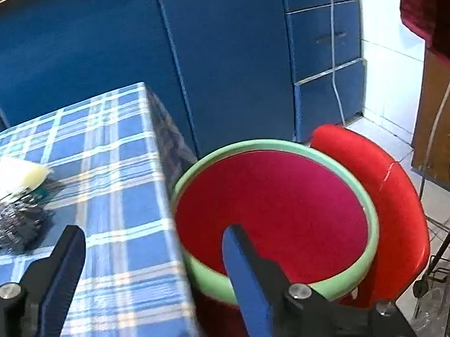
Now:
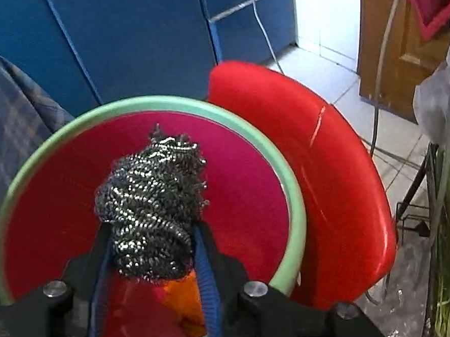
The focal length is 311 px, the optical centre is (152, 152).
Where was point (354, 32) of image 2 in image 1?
[413, 108]
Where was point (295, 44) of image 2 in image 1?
[361, 114]
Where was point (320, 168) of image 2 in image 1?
[385, 204]
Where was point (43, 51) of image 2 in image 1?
[157, 85]
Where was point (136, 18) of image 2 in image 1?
[237, 72]
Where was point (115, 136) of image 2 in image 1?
[248, 166]
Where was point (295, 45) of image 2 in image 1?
[361, 115]
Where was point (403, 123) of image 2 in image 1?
[443, 194]
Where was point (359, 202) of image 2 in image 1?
[409, 225]
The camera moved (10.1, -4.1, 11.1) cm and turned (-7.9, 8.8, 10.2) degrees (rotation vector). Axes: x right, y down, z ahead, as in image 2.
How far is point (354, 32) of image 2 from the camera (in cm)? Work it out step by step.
In image 1: (413, 108)
Lens distortion: too large to triangulate
Depth by eye ≈ 81.4 cm
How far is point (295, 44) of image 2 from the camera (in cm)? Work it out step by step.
In image 1: (361, 114)
Lens distortion: too large to triangulate
Depth by eye ≈ 107.7 cm
